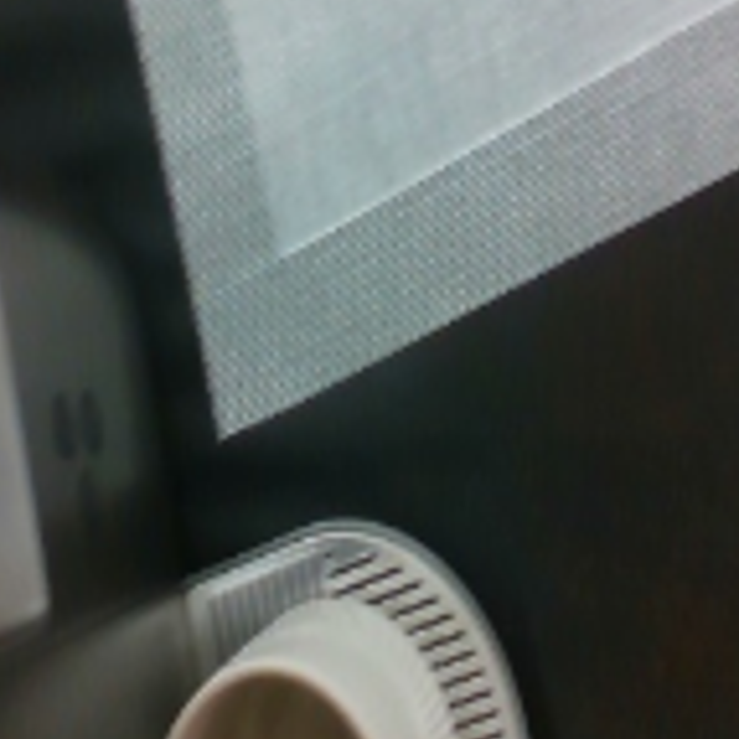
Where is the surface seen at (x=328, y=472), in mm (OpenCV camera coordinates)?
(-18, 29, 540)

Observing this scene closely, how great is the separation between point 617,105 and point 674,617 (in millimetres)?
138

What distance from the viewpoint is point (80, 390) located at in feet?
1.56

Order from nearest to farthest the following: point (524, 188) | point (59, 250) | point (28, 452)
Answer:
1. point (28, 452)
2. point (59, 250)
3. point (524, 188)

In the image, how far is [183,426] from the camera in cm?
55.3

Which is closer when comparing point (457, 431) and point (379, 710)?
point (379, 710)

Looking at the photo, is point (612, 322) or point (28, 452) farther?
point (612, 322)

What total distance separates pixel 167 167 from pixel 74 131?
46 mm

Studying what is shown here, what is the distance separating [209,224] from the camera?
55.4 cm

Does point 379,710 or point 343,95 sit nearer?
point 379,710

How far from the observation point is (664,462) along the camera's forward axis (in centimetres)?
51.0

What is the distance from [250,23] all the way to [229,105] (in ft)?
0.08

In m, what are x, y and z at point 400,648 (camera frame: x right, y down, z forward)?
(0.012, 0.072, 0.494)

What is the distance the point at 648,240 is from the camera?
1.676ft

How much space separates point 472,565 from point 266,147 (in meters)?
0.15

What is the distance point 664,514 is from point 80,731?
0.762 ft

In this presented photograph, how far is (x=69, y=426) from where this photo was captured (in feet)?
1.52

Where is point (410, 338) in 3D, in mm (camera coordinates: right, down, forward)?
(17, -9, 534)

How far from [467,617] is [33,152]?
24.1cm

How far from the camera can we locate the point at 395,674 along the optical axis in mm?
484

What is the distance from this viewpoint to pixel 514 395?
0.52 meters

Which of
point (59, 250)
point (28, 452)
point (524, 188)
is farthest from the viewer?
point (524, 188)

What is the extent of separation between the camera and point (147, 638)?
496mm
